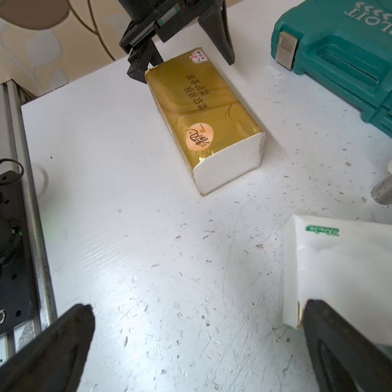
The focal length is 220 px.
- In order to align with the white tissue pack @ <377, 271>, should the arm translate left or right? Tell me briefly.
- Easy: right.
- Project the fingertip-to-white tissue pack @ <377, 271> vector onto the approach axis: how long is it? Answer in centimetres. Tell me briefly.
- Looks like 7.0 centimetres.
